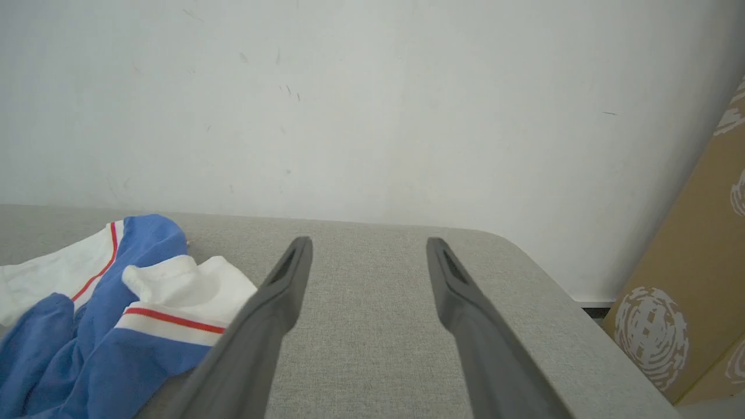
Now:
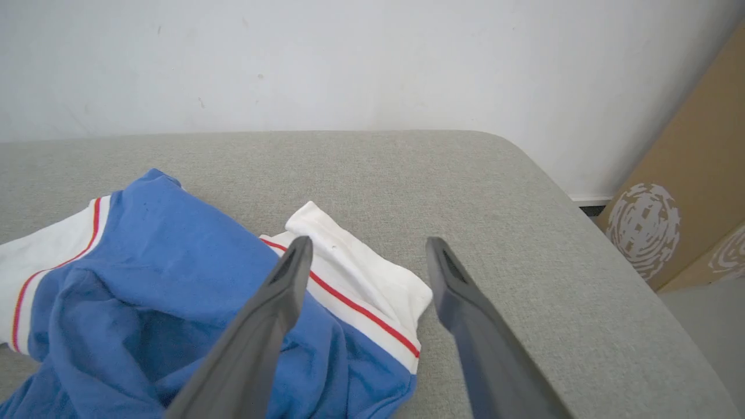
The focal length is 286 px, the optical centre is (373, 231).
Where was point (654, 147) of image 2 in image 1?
[648, 253]
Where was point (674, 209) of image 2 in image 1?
[678, 314]
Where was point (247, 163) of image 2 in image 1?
[268, 247]
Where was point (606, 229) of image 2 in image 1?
[614, 333]
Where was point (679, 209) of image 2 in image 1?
[683, 314]
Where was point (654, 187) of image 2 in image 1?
[655, 291]
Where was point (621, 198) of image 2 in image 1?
[625, 300]
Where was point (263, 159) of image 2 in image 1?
[283, 244]
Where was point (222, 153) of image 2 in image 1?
[246, 236]
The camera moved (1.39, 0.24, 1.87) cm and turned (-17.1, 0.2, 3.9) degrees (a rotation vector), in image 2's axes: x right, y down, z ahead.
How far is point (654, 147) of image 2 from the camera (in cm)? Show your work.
Same point in image 1: (648, 253)
Lens distortion: too large to triangulate
Depth: about 62.4 cm
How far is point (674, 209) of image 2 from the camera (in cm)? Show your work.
Same point in image 1: (678, 314)
Lens distortion: too large to triangulate
Depth: about 59.2 cm
